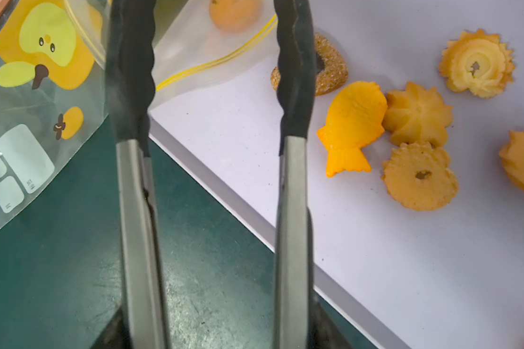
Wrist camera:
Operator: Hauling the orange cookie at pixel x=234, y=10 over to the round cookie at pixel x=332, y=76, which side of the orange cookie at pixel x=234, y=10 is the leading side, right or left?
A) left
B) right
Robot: B) right
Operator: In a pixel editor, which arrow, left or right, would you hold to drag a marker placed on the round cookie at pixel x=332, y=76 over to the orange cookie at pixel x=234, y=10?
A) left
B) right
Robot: A) left
